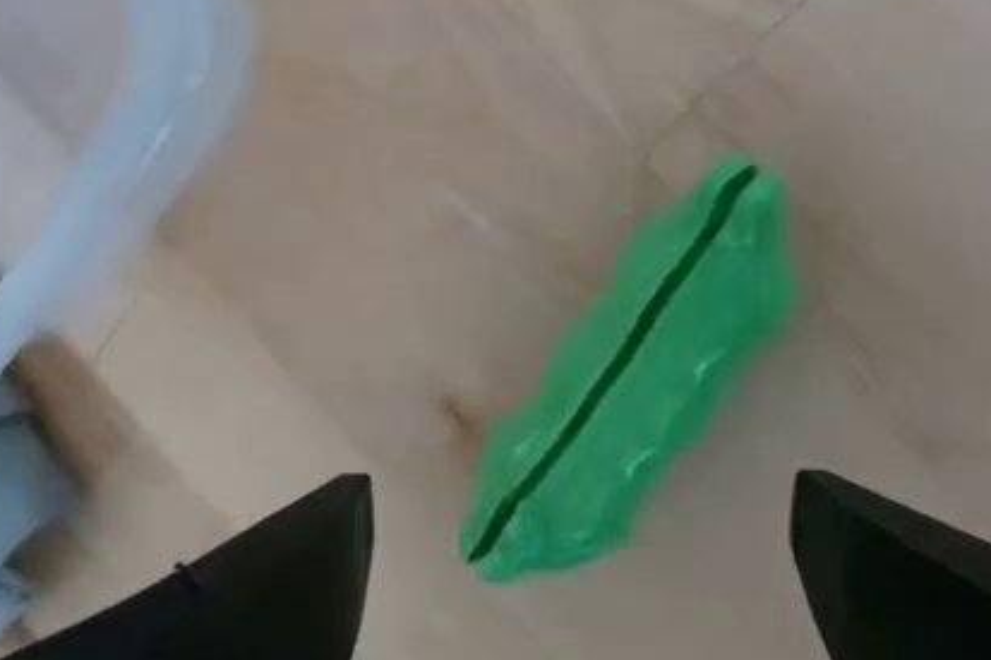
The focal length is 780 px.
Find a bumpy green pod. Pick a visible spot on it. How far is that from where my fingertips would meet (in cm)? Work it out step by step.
Where the fingertips would meet: at (581, 504), depth ≈ 10.9 cm
Bumpy green pod: at (634, 380), depth ≈ 13.4 cm
Forward = object depth − fingertip depth = 13.4 − 10.9 = 2.5 cm
Right of the fingertips ≈ 1.2 cm
Down from the fingertips ≈ -1.7 cm
Distance = √(forward² + right² + down²) = √(2.5² + 1.2² + (-1.7)²) = 3.3 cm
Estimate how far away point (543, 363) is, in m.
0.168
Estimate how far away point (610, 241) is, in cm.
15.7
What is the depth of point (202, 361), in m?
0.198
